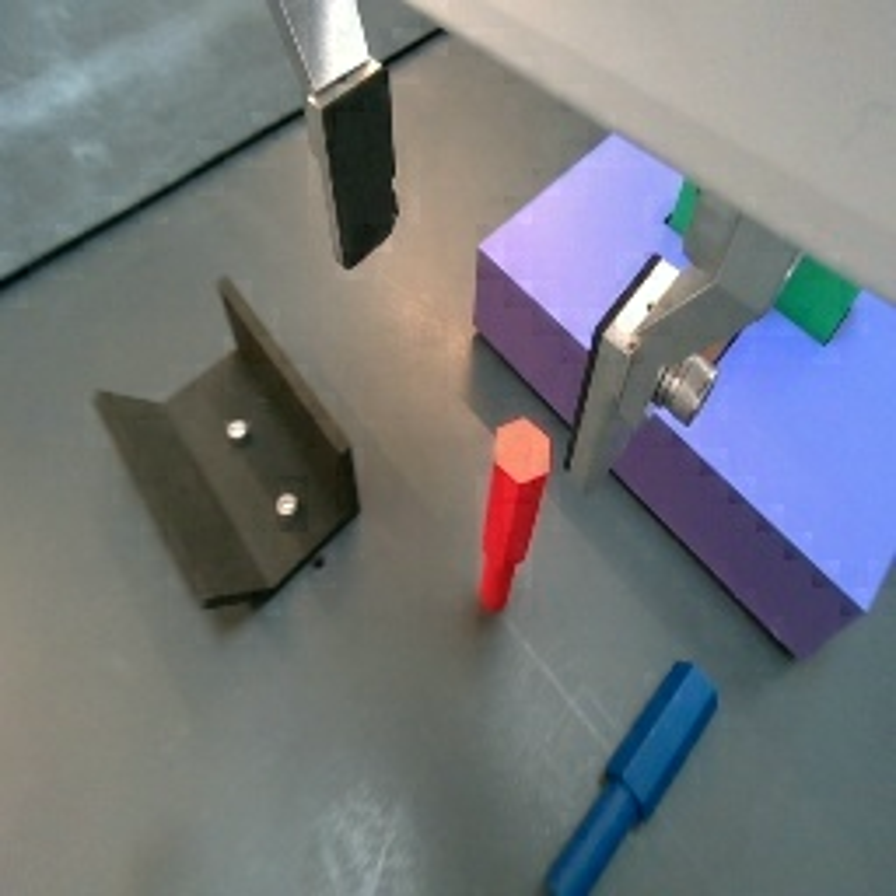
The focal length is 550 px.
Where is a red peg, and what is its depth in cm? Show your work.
Location: (519, 467)
Endpoints: (489, 513), (535, 519)
Span in the image = √((535 - 489)² + (519 - 513)²) = 46 px
Physical span ≈ 1.8 cm
Depth = focal length · physical span / span in the image = 550 · 1.8 / 46 = 21.5 cm
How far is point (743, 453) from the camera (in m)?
0.260
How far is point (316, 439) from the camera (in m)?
0.282
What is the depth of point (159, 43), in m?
0.410
